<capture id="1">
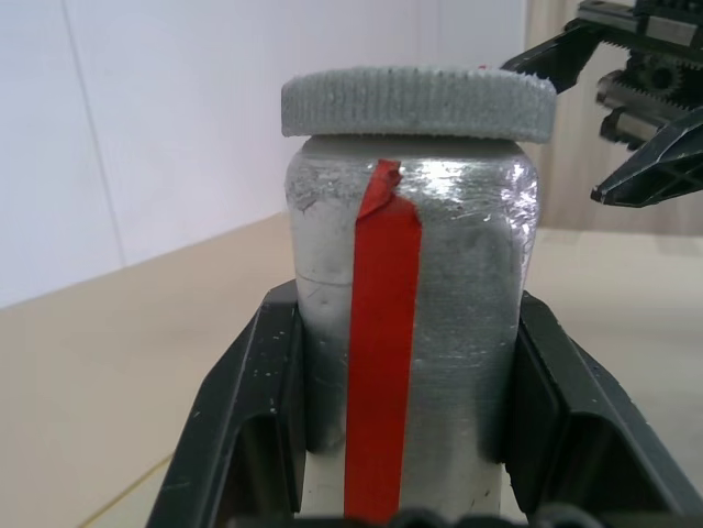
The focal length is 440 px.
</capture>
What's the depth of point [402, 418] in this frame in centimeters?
6.8 cm.
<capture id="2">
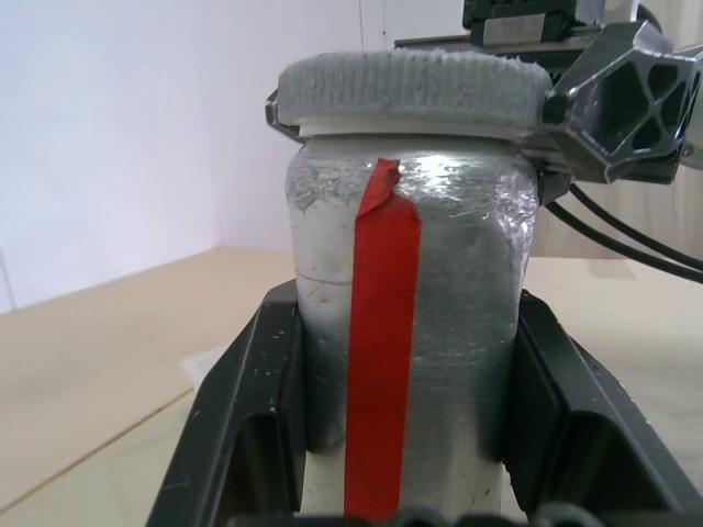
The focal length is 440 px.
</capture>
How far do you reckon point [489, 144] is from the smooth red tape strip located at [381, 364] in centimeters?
3.7 cm.
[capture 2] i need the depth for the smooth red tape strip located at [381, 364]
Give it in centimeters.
6.7 cm.
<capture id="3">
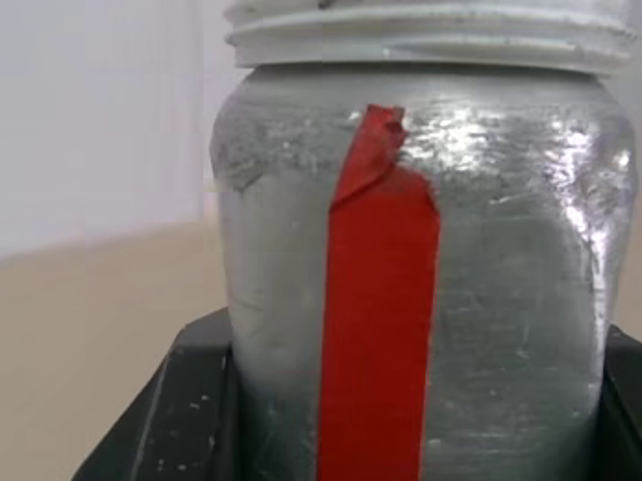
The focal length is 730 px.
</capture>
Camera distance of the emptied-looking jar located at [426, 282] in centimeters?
6.2 cm.
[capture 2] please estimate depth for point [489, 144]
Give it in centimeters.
6.4 cm.
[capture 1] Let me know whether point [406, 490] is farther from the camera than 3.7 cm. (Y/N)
Y.
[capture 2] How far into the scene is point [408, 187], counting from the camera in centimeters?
6.2 cm.
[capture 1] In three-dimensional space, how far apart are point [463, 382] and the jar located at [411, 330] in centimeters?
1.2 cm.
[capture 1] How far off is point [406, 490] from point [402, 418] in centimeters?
1.4 cm.
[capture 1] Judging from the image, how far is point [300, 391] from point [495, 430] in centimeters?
3.3 cm.
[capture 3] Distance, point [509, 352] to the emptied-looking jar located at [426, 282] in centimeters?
1.0 cm.
